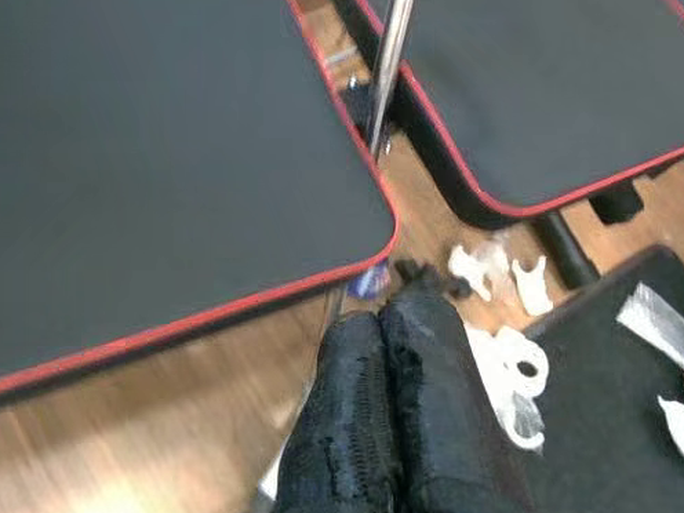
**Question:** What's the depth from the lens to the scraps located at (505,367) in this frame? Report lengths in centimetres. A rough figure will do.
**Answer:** 82 centimetres.

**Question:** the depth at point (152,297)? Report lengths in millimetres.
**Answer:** Maybe 309 millimetres.

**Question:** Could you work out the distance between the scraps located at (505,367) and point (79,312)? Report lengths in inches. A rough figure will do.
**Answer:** Straight line: 26 inches.

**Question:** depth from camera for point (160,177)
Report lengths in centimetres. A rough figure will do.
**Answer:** Its depth is about 34 centimetres.

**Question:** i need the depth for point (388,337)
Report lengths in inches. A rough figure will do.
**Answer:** The depth is 3 inches.

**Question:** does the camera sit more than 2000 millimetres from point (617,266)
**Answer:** No

